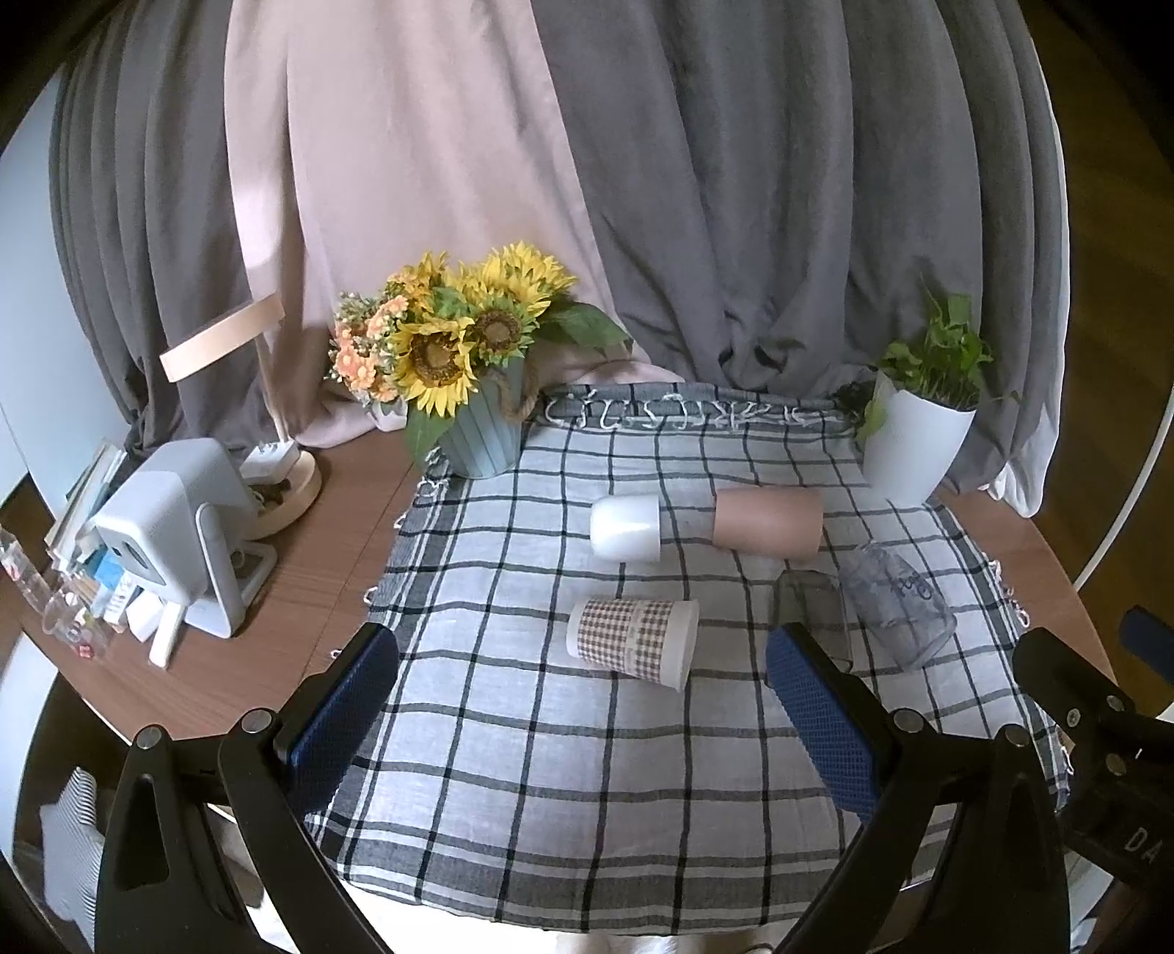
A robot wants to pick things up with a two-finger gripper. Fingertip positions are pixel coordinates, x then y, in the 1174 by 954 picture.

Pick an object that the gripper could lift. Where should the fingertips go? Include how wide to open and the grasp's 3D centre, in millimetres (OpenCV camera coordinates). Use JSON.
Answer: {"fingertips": [[583, 520], [671, 535]], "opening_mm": 88, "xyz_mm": [42, 28, 431]}

